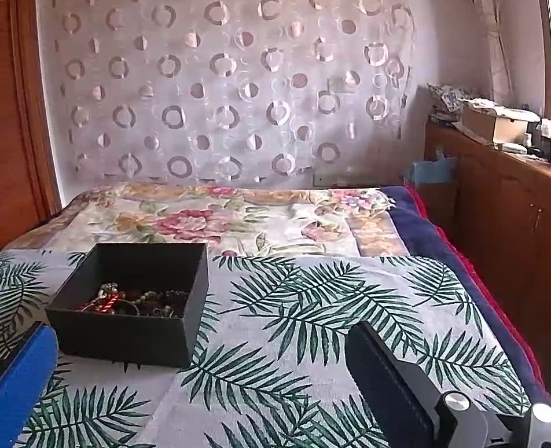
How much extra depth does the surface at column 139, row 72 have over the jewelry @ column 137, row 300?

5.2 ft

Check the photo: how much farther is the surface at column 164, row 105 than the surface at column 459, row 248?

0.9 ft

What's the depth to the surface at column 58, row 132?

6.6 ft

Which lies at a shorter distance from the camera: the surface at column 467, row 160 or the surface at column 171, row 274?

the surface at column 171, row 274

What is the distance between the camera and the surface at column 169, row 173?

7.2 ft

